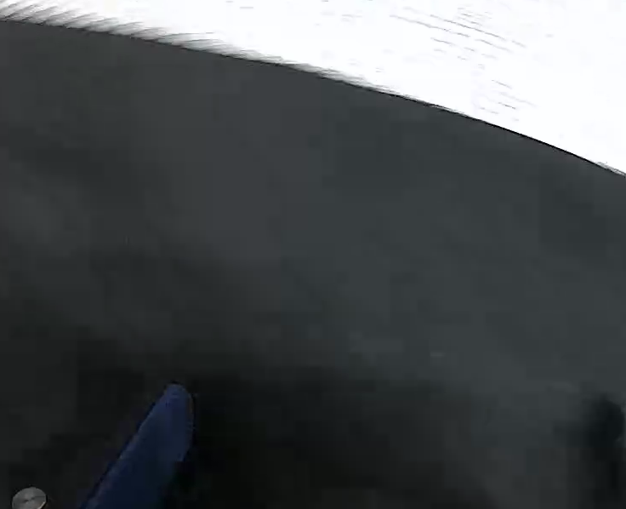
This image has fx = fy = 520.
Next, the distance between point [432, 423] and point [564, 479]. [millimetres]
roughly 39 mm

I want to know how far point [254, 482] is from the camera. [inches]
roughly 4.5 in

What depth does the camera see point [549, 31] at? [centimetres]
roughly 23.1 cm

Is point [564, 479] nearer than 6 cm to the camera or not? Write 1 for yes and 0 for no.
0

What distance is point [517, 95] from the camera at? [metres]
roughly 0.195 m

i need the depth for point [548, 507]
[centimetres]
roughly 11.2 cm

